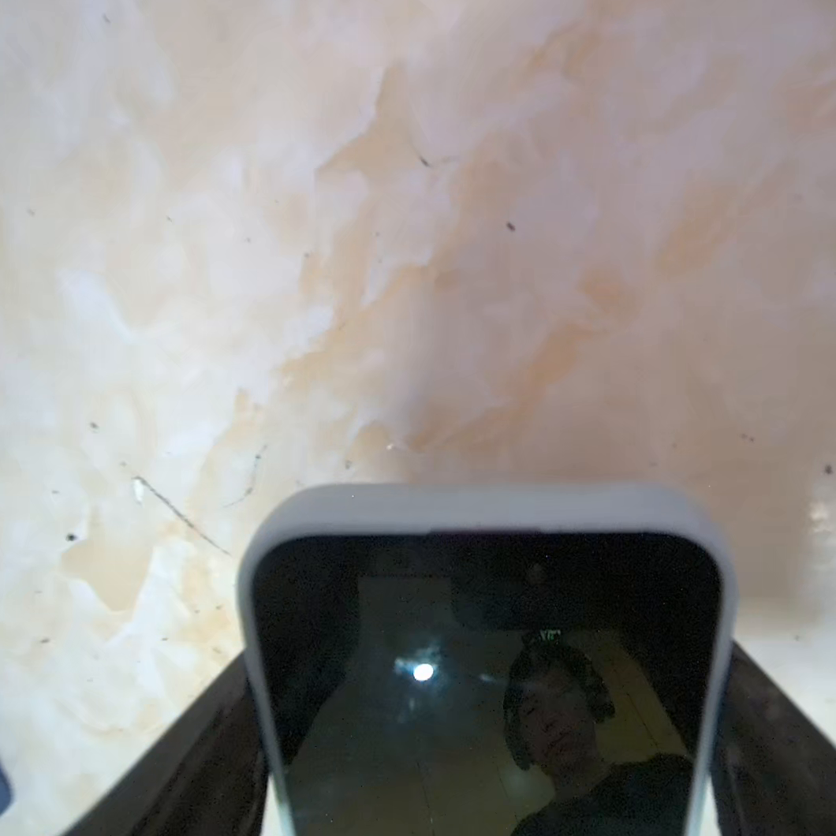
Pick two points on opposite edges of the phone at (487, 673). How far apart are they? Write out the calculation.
Physical span ~ 7.0 cm
Opposite edges: (249, 674), (727, 672)
Apparent span = sqrt((727 - 249)**2 + (674 - 672)**2) = 478 px
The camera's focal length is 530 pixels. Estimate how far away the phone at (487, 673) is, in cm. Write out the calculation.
Depth = focal length * physical span / apparent span = 530 * 7.0 / 478 = 7.8 cm
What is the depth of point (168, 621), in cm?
16.1
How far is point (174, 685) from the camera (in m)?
0.166
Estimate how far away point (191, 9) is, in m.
0.117
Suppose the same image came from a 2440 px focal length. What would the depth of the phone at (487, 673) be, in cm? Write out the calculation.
Depth = focal length * physical span / apparent span = 2440 * 7.0 / 478 = 35.7 cm
